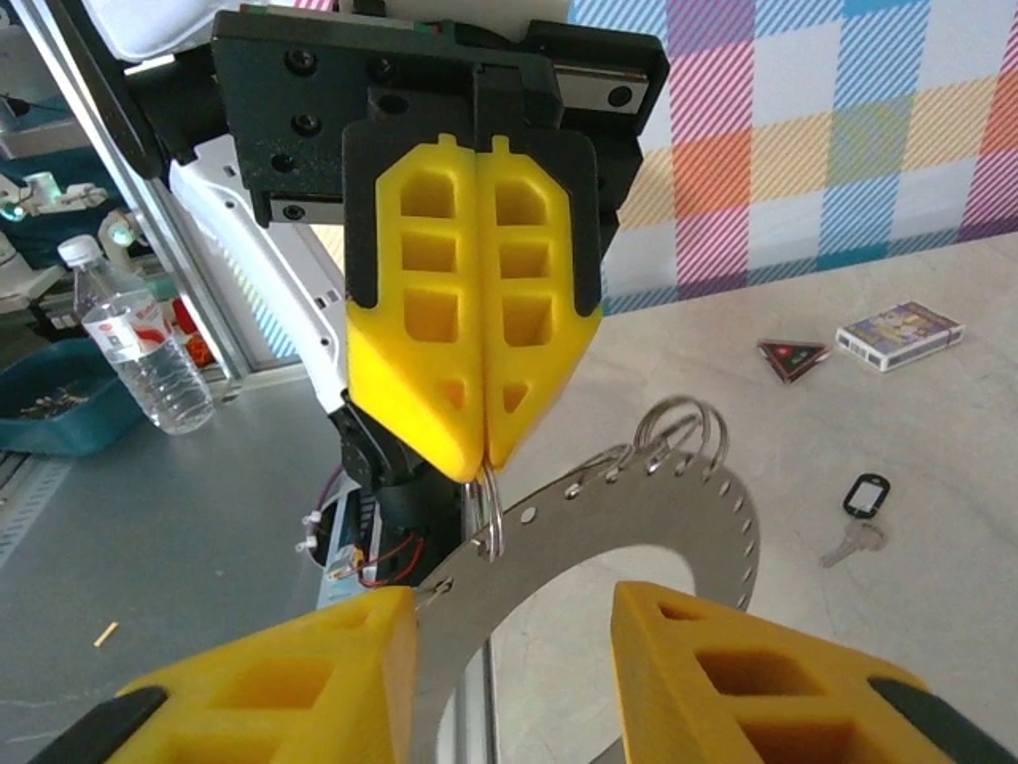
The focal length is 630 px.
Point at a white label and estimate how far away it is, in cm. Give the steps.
Position in the image: (132, 335)
Edge pixels: (123, 316), (138, 358)
Size in the image = √((138 - 123)² + (358 - 316)²) = 45 px
Real size ≈ 4.5 cm
Depth = focal length × real size / size in the image = 630 × 4.5 / 45 = 63.0 cm
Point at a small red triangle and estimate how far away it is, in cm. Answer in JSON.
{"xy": [789, 358], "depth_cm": 59.6}
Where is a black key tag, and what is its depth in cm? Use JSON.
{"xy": [870, 489], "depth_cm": 46.5}
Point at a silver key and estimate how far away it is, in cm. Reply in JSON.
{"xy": [864, 534], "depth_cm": 43.8}
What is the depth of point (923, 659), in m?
0.365
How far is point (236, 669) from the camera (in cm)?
6.9
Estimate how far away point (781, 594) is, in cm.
41.6
